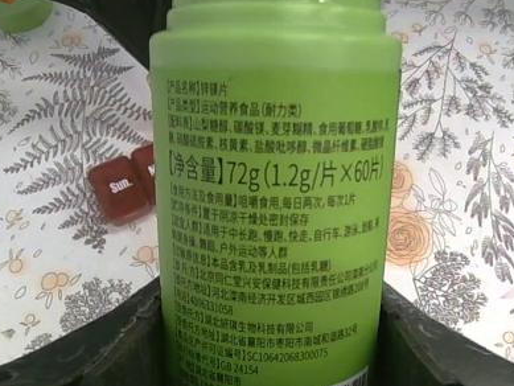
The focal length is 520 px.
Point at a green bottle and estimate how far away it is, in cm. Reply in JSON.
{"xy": [275, 202], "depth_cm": 8.8}
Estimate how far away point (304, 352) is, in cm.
9.7
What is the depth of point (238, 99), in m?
0.084
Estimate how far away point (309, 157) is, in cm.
8.7
